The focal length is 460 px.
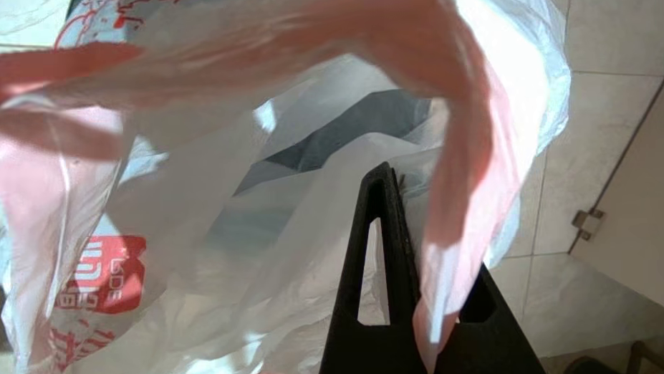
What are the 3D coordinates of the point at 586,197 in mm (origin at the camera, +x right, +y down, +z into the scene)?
(433, 17, 742)

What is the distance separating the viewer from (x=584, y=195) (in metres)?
0.741

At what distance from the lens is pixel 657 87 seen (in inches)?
28.41

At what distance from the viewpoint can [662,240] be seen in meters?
0.627

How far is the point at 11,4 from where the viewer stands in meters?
0.503

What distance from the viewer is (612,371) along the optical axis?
83.7cm

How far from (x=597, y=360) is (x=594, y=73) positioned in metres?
0.542

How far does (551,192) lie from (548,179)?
0.023 metres

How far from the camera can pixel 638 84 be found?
2.352 ft

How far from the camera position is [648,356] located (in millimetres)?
826

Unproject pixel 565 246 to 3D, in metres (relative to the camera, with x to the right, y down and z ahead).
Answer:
(0.401, 0.101, 0.752)

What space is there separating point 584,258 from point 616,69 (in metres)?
0.313

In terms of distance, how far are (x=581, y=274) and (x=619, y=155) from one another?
0.709 ft

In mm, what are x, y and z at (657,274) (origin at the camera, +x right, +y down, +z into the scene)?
(470, 126, 617)

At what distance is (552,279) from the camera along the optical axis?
76.0 cm

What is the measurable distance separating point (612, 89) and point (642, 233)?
23.5 centimetres

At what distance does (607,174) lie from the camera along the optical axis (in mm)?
741
